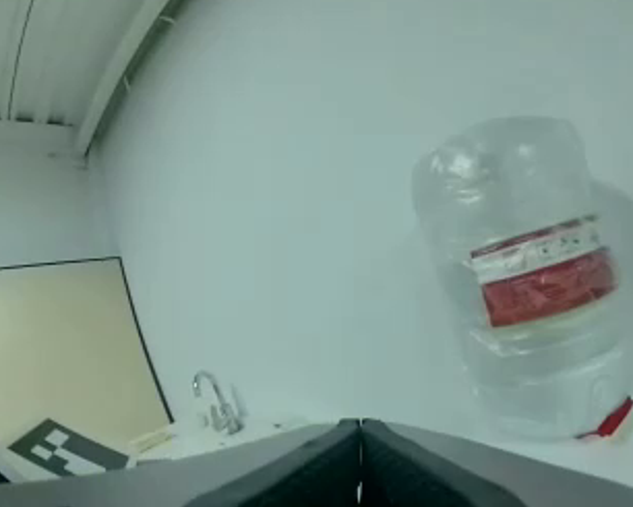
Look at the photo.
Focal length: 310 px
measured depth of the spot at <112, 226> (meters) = 1.92
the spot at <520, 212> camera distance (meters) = 0.30
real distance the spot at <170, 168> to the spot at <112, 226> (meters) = 0.94
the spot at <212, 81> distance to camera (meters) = 1.11
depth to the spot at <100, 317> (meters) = 1.60
